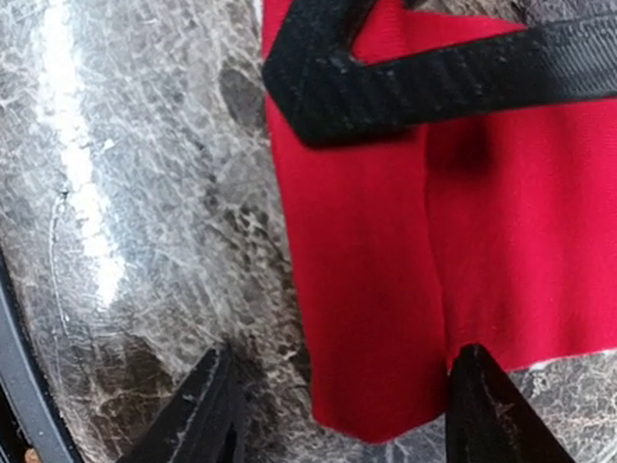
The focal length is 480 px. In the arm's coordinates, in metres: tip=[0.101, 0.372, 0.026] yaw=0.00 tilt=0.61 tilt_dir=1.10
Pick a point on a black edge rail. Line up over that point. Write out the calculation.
Black edge rail: pixel (22, 380)
Going straight down, the gripper lands at: (347, 373)
Gap right in the picture ≈ -0.066 m
Gap up in the picture ≈ -0.008 m
Picture right, in the arm's axes = (cos(yaw), sin(yaw)) = (cos(0.00), sin(0.00)) = (1.000, 0.000)
Picture up, in the arm's axes = (-sin(yaw), cos(yaw)) = (0.000, 1.000)
Move = gap right · picture right + gap up · picture up = -0.066 · (1.000, 0.000) + (-0.008) · (0.000, 1.000) = (-0.066, -0.008) m
Target = tip + move = (0.101, 0.372) + (-0.066, -0.008) = (0.035, 0.364) m
Length of the move = √((-0.066)² + (-0.008)²) = 0.066 m
Already lined up (within 0.02 m)? 0.066 ≥ 0.02, so no
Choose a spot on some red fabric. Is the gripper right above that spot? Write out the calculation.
Red fabric: pixel (545, 233)
Going straight down, the gripper lands at: (347, 373)
Gap right in the picture ≈ 0.043 m
Gap up in the picture ≈ 0.022 m
Picture right, in the arm's axes = (cos(yaw), sin(yaw)) = (cos(0.00), sin(0.00)) = (1.000, 0.000)
Picture up, in the arm's axes = (-sin(yaw), cos(yaw)) = (0.000, 1.000)
Move = gap right · picture right + gap up · picture up = 0.043 · (1.000, 0.000) + 0.022 · (0.000, 1.000) = (0.043, 0.022) m
Target = tip + move = (0.101, 0.372) + (0.043, 0.022) = (0.144, 0.394) m
Length of the move = √(0.043² + 0.022²) = 0.048 m
Lined up (within 0.02 m)? 0.048 ≥ 0.02, so no
